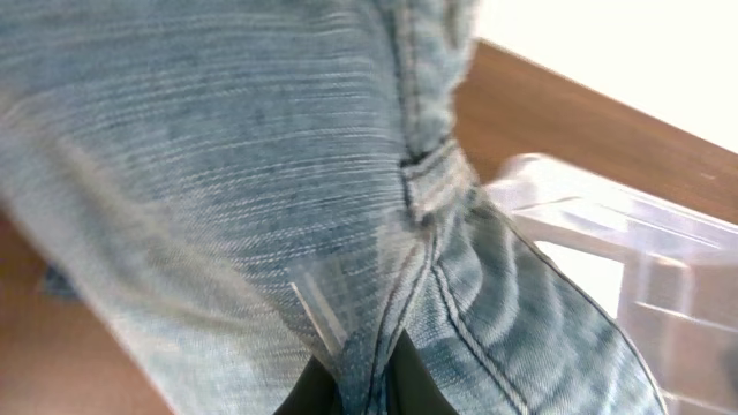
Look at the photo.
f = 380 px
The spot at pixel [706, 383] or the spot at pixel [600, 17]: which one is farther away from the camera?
The spot at pixel [706, 383]
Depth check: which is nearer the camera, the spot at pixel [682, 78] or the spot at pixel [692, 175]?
The spot at pixel [682, 78]
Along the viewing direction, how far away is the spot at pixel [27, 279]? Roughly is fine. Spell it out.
Thirty-four centimetres
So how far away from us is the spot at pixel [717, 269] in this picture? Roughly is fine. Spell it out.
Fifty-three centimetres
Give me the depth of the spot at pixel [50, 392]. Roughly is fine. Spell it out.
Thirty-three centimetres
